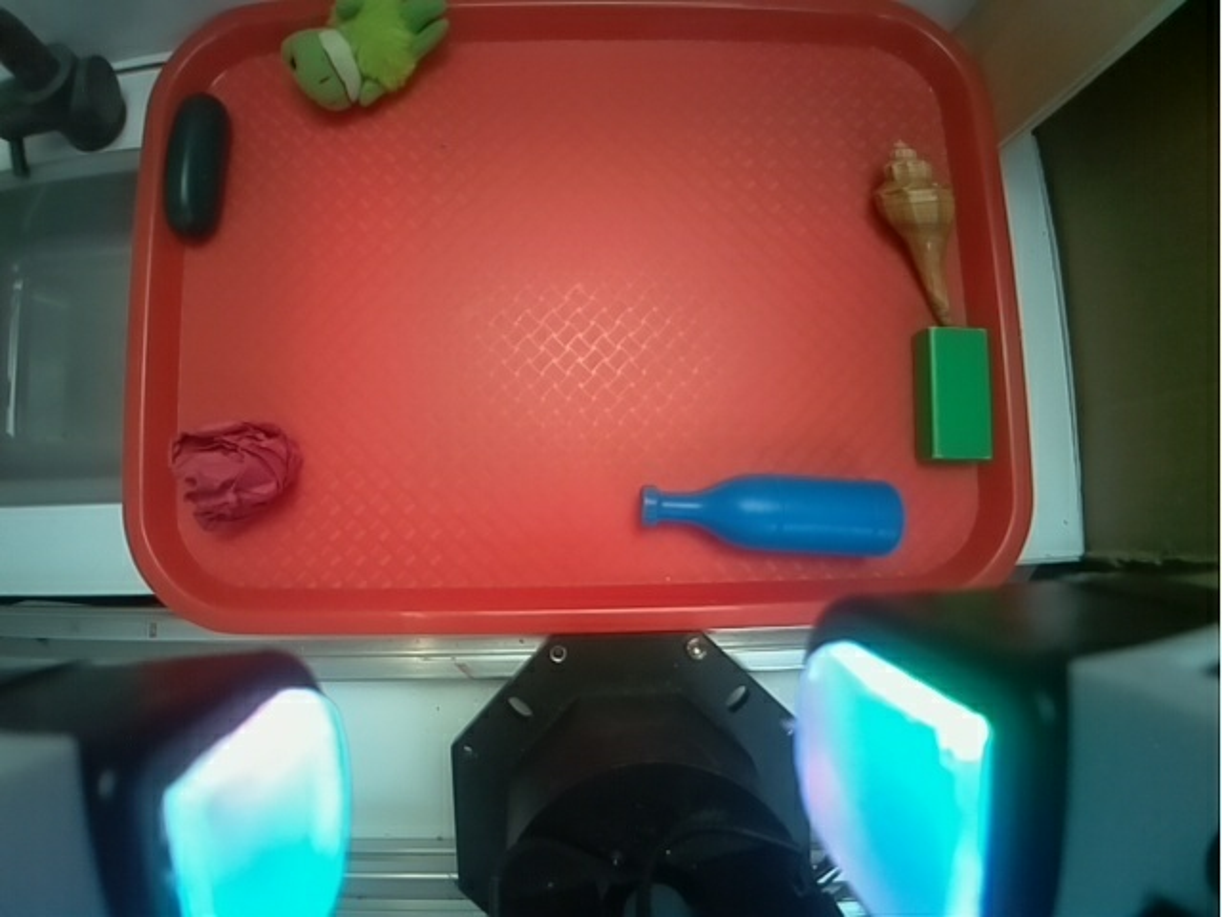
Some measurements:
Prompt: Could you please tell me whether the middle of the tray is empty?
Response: Yes, it is empty.

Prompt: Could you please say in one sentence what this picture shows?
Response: The picture shows a red tray seen from above with a handful of small, varied objects placed around its edges, and a gripper's jaws at the bottom of the view.

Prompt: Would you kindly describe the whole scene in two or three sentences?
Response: A red tray with a woven-looking texture holds a green plush toy, a dark rounded object, a spiral seashell, a green block, a blue bottle and a crumpled reddish piece that looks like paper. The objects sit near the edges, leaving the middle of the tray empty. Two brightly lit gripper jaws and a black mount appear along the bottom of the photo.

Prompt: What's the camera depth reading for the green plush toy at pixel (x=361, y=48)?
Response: The camera is 28.2 centimetres from the green plush toy at pixel (x=361, y=48).

